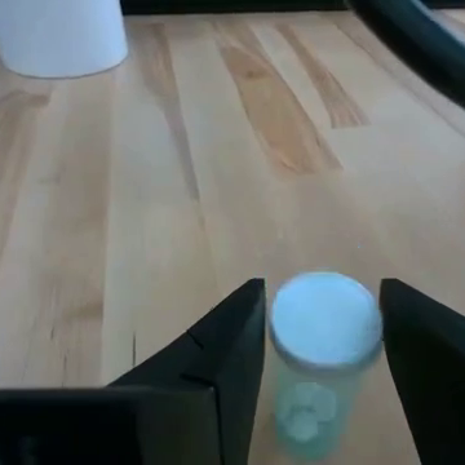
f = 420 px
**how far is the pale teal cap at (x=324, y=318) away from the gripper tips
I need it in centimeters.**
1.2 cm.

